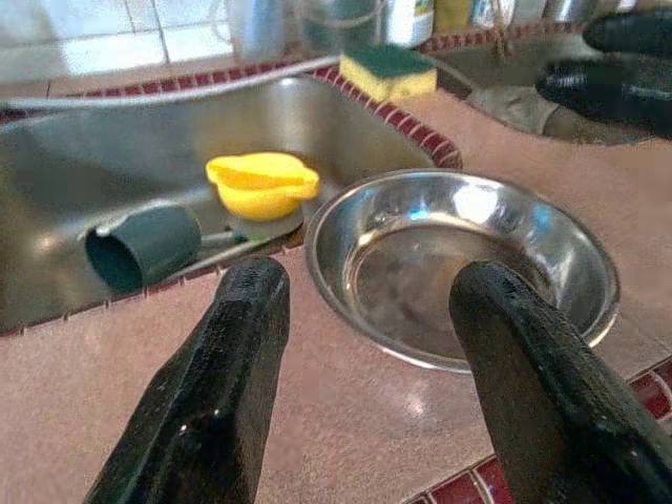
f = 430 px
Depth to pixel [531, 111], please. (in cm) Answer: about 64.7 centimeters
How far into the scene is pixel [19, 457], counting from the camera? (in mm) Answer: about 165 millimeters
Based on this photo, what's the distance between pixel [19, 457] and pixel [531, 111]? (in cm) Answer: about 70.6 centimeters
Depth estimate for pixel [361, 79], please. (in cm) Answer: about 44.9 centimeters
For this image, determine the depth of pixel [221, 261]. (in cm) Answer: about 49.4 centimeters
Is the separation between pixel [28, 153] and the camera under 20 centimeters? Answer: nope
